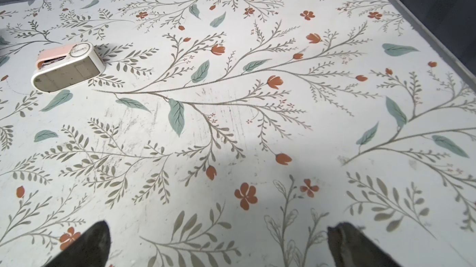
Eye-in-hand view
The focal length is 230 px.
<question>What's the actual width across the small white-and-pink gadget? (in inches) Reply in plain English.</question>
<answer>Close to 1.6 in.</answer>
